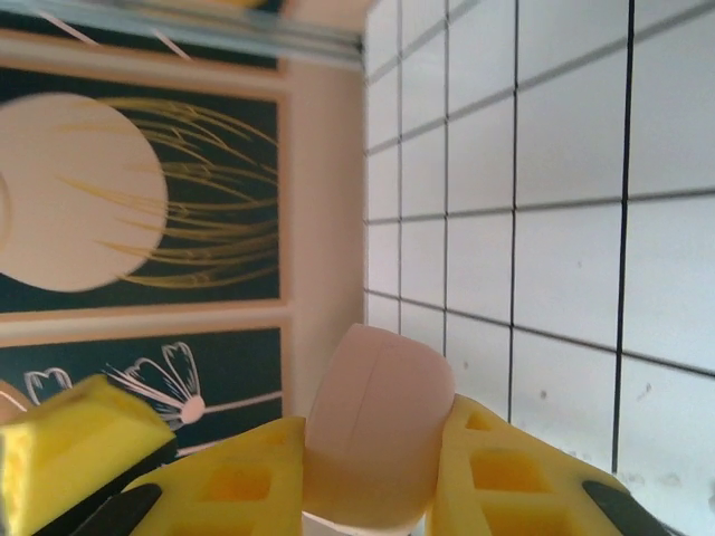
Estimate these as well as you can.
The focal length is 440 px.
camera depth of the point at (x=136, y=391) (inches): 24
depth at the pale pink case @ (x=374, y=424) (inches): 3
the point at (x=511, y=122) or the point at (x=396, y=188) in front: point at (x=511, y=122)
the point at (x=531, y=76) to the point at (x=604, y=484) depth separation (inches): 11
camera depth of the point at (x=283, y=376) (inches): 28
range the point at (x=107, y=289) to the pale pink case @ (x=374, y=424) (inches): 25
